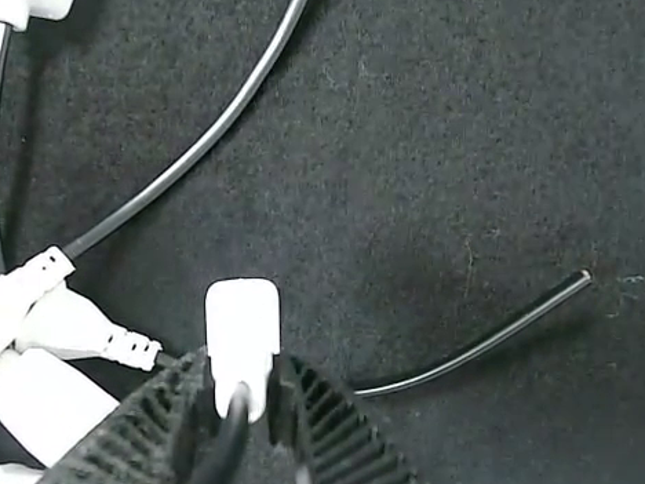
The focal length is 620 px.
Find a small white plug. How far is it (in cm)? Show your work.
Location: (62, 324)
Edges: (28, 315), (146, 337)
Apparent span = √((146 − 28)² + (337 − 315)²) = 120 px
Physical span ≈ 3.3 cm
Distance = focal length × physical span / apparent span = 620 × 3.3 / 120 = 17.1 cm
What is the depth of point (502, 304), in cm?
17.6
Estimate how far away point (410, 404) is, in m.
0.177
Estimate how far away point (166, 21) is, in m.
0.193
